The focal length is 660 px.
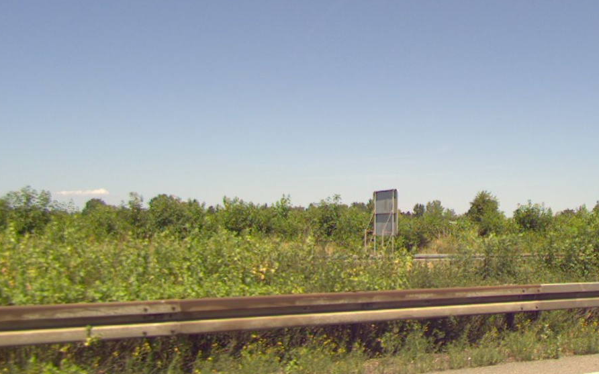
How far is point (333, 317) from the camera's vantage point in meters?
6.41

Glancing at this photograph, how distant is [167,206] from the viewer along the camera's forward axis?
3487 centimetres

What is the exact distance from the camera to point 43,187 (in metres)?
33.4

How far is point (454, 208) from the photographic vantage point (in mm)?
41005

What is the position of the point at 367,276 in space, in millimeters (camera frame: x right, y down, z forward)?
(701, 880, 6707)

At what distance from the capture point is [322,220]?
36381mm

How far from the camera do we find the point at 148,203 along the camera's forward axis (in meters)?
34.8

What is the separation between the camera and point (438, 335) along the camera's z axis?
711 cm

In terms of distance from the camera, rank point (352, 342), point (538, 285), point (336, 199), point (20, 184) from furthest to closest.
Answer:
1. point (336, 199)
2. point (20, 184)
3. point (538, 285)
4. point (352, 342)

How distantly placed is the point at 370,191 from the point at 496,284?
24661 mm

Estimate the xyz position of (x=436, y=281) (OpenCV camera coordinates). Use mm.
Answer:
(1460, 964, 6933)

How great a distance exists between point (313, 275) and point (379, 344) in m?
1.17

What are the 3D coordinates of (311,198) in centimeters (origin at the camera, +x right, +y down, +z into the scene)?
(77, 64, 3803)

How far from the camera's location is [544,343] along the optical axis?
6998 mm

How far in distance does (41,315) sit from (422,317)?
3.60m

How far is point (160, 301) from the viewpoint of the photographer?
594 centimetres

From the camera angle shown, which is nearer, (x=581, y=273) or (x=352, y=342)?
(x=352, y=342)

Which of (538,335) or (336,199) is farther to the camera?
(336,199)

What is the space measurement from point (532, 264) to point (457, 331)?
2530mm

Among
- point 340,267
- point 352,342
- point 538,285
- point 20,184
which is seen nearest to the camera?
point 352,342

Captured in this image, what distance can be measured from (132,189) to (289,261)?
90.6ft

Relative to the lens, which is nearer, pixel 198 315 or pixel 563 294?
pixel 198 315

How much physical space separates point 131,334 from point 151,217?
95.1ft
